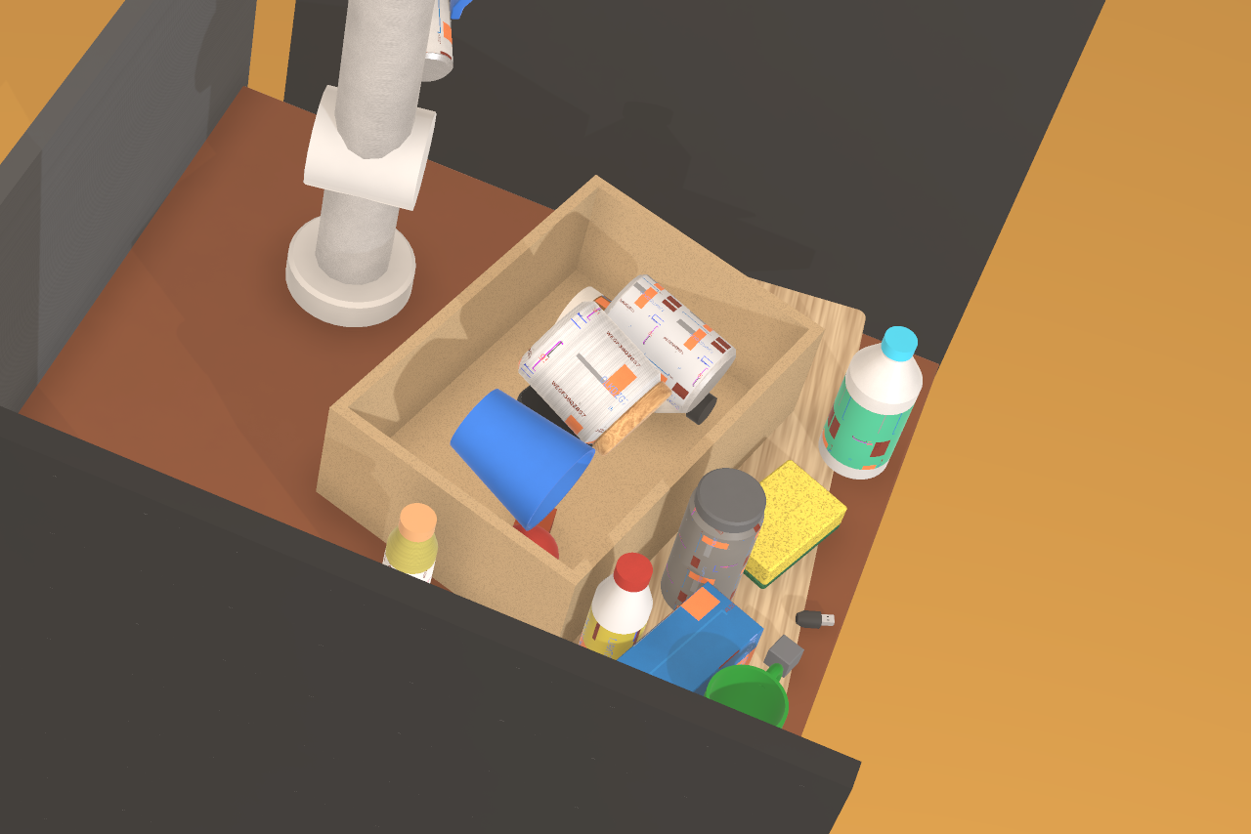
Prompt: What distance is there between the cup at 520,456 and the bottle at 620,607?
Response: 0.16 m

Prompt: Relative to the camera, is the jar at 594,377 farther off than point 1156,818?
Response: Nope

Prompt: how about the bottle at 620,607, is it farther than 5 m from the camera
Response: Nope

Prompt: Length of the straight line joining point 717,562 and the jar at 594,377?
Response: 0.19 m

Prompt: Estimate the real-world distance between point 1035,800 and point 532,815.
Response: 1.77 m

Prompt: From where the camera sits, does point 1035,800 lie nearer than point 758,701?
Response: Nope

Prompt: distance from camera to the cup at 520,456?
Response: 2.14 m

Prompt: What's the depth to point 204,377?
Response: 2.30 m

